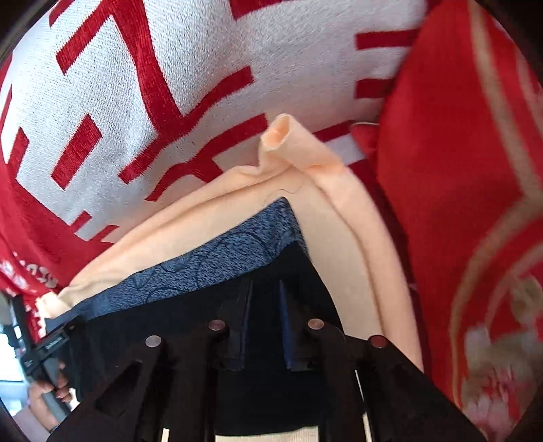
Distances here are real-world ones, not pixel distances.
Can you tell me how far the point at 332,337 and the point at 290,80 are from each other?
145mm

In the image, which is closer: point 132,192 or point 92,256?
point 132,192

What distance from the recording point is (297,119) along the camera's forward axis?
0.476 ft

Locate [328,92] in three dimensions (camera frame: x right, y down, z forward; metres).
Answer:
(0.046, -0.103, 0.126)

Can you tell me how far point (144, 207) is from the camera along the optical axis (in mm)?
177

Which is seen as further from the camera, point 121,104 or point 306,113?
point 306,113

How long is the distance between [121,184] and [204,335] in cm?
14.0

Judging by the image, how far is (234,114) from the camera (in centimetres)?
12.5

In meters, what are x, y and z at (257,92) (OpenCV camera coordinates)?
(-0.006, -0.090, 0.114)

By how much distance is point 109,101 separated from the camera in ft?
0.259

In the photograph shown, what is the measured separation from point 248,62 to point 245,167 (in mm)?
94

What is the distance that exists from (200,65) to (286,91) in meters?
0.061

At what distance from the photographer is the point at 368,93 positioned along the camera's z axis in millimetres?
129

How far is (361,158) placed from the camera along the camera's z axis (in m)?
0.170

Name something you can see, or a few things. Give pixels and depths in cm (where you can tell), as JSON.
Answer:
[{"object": "cream cloth", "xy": [356, 238], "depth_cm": 15.0}, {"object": "waistband", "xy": [221, 262]}, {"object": "red cushion", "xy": [458, 204]}]

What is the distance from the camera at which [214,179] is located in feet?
0.588

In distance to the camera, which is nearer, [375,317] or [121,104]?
[121,104]

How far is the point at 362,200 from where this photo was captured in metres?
0.150
